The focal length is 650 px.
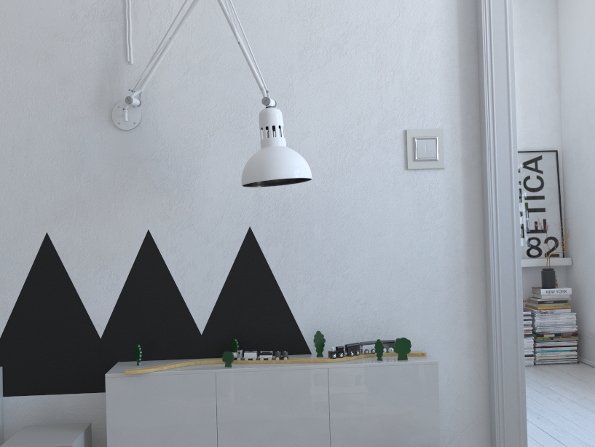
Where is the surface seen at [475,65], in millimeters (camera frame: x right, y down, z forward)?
(578, -512, 2111)

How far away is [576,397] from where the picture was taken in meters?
3.82

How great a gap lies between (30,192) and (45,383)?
600 mm

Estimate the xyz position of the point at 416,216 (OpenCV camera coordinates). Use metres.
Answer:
(0.39, -0.02, 2.09)

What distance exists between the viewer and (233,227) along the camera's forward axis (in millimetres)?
2049

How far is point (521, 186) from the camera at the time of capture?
16.4ft

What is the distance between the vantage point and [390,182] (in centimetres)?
209

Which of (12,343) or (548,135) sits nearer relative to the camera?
(12,343)

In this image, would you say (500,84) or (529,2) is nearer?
(500,84)

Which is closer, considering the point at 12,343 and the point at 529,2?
the point at 12,343

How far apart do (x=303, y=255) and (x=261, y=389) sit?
442 mm

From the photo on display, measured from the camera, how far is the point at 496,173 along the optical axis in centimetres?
206

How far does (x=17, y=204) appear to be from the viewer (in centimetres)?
200

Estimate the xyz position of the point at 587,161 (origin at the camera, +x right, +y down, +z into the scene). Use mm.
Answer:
(2080, -444, 4672)

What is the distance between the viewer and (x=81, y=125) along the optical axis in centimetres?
202

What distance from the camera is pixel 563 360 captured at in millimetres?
4723

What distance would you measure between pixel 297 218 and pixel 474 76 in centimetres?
74

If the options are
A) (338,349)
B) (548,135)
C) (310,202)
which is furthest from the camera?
(548,135)

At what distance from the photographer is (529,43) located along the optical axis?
5044 mm

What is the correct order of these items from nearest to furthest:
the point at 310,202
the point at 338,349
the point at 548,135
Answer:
1. the point at 338,349
2. the point at 310,202
3. the point at 548,135

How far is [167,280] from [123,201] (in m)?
0.28

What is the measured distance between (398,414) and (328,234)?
59cm

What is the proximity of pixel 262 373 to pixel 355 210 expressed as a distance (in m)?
0.59
